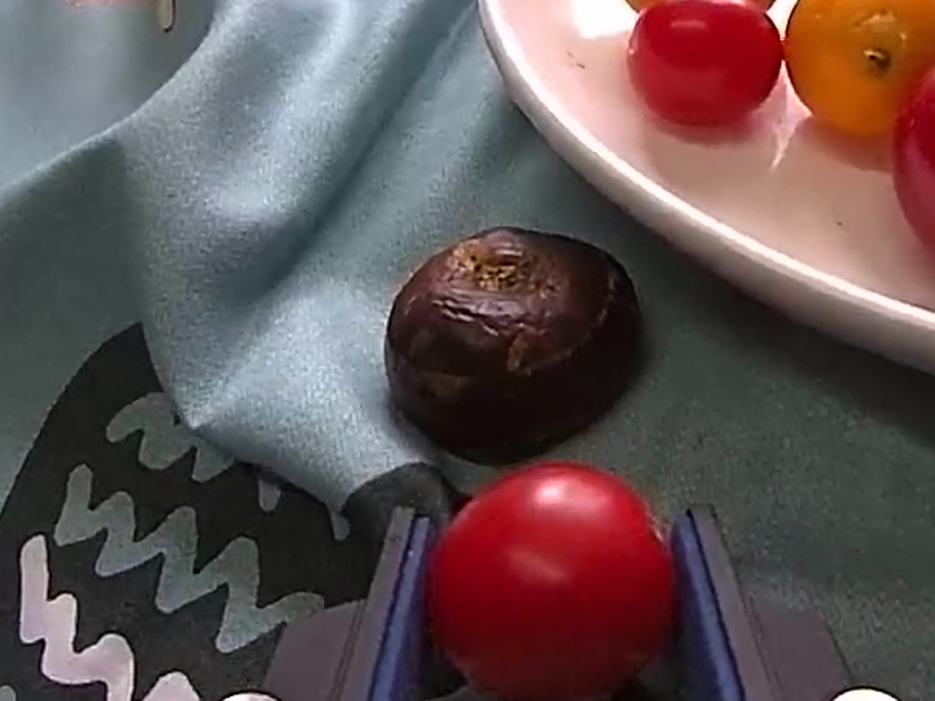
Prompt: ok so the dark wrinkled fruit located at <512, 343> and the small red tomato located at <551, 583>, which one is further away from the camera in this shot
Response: The dark wrinkled fruit sits farther back.

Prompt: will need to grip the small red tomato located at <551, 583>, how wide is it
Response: I'd say 3.2 cm.

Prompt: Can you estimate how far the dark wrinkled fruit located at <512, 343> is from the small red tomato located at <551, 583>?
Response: Roughly 4.6 cm.

